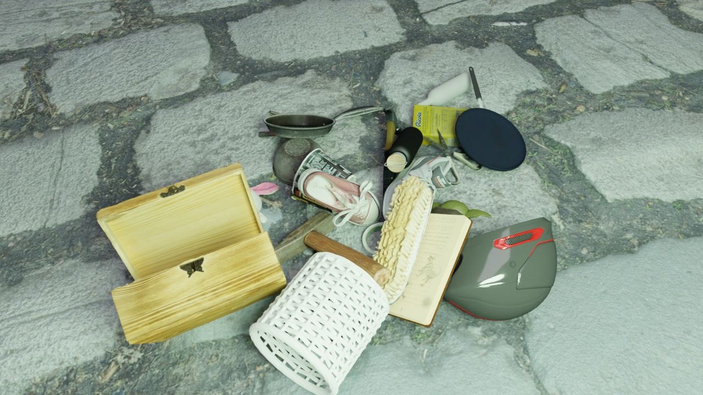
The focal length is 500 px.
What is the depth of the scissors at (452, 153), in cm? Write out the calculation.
Opposite edges: (424, 136), (455, 184)
Real span across the view ~ 14.5 cm
Span in pixels = sqrt((455 - 424)**2 + (184 - 136)**2) = 57 px
Distance from the camera = focal length * real span / span in pixels = 500 * 14.5 / 57 = 127.2 cm
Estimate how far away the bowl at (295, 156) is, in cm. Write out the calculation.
Opposite edges: (310, 138), (279, 179)
Real span across the view ~ 13.3 cm
Span in pixels = sqrt((310 - 279)**2 + (179 - 138)**2) = 51 px
Distance from the camera = focal length * real span / span in pixels = 500 * 13.3 / 51 = 130.4 cm
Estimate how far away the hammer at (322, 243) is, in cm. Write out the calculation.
Opposite edges: (274, 247), (389, 274)
Real span across the view ~ 24.2 cm
Span in pixels = sqrt((389 - 274)**2 + (274 - 247)**2) = 118 px
Distance from the camera = focal length * real span / span in pixels = 500 * 24.2 / 118 = 102.5 cm
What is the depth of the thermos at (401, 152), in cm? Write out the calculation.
Opposite edges: (418, 129), (389, 170)
Real span across the view ~ 12.1 cm
Span in pixels = sqrt((418 - 389)**2 + (170 - 129)**2) = 50 px
Distance from the camera = focal length * real span / span in pixels = 500 * 12.1 / 50 = 121.0 cm
